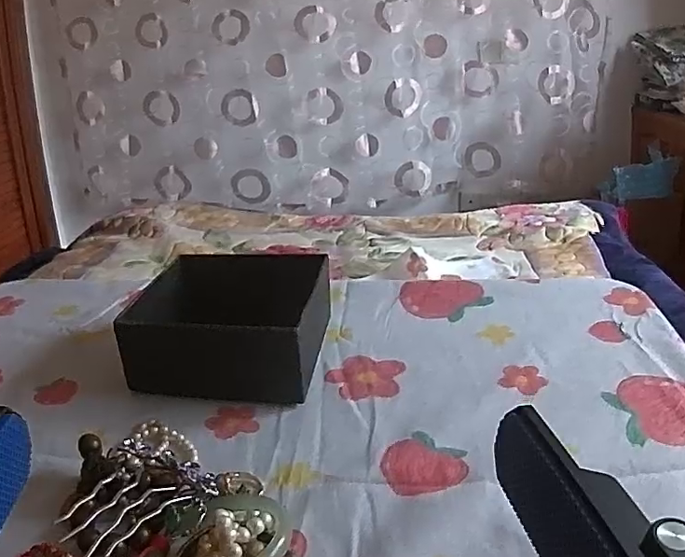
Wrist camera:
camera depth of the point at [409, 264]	1.17 m.
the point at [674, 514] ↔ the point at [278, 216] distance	1.43 m.
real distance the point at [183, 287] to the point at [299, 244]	0.95 m.
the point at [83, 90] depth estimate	2.14 m.
